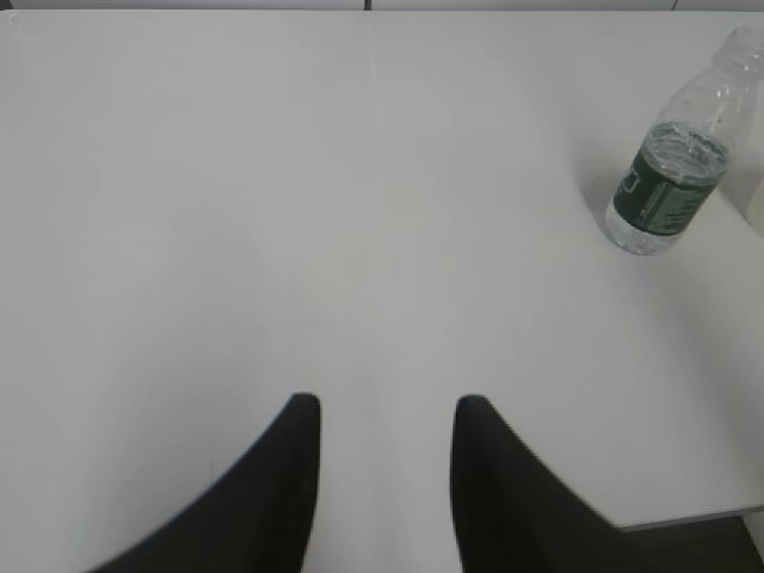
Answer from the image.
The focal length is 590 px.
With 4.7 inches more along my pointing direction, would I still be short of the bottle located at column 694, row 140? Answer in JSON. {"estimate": true}
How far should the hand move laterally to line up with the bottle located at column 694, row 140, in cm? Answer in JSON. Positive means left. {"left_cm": -20.0}
